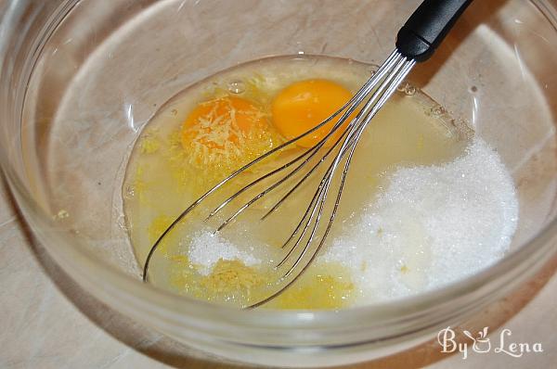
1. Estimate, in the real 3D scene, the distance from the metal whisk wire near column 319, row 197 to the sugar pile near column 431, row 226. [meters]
About 0.05 m, straight-line.
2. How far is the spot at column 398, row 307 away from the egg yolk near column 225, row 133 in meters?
About 0.17 m.
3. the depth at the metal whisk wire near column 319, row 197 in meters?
0.49 m, roughly.
